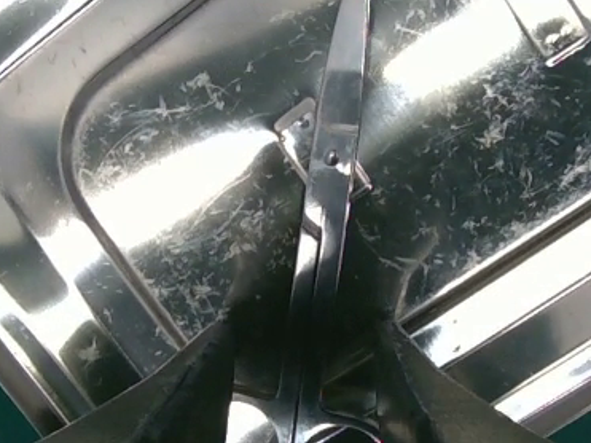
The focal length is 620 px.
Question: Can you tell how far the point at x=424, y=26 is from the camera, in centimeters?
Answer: 13.7 centimeters

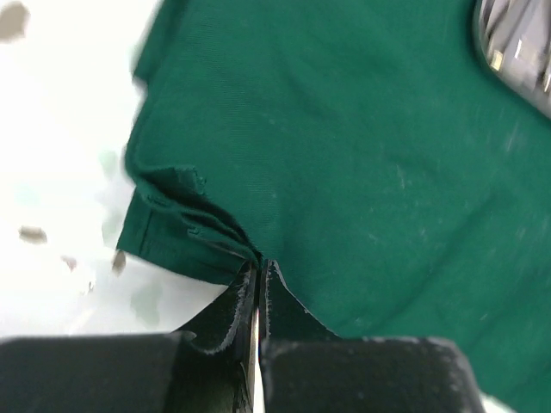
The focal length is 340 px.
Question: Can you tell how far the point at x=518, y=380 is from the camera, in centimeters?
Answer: 25.0 centimeters

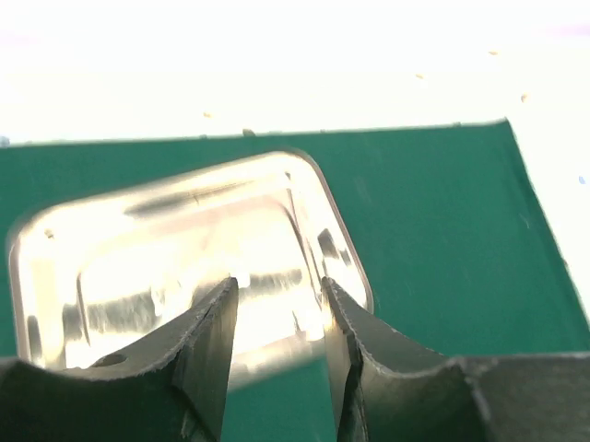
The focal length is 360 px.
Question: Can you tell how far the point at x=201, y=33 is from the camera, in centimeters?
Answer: 36.9 centimeters

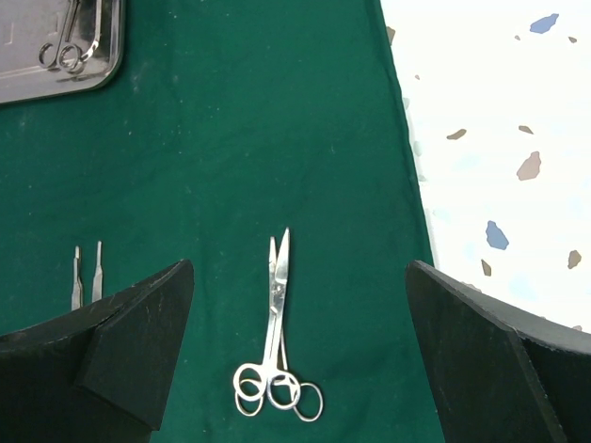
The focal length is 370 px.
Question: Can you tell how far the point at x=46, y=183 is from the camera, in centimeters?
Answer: 36.7 centimeters

